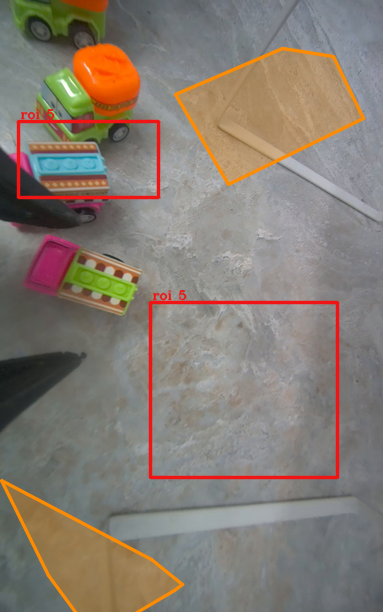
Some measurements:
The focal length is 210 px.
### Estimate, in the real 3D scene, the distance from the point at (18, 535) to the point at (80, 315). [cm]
11.1 centimeters

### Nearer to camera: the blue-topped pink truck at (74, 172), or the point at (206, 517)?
the blue-topped pink truck at (74, 172)

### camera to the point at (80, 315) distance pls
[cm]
12.6 centimeters

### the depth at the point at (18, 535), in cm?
10.7 centimeters

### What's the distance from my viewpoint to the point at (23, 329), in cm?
11.5 centimeters

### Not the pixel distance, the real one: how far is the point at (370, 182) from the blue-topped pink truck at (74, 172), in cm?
29.1 centimeters

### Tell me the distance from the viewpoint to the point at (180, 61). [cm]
16.8 centimeters

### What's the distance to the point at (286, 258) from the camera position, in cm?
19.0 centimeters

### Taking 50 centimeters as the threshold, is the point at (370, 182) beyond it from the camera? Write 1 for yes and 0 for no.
0

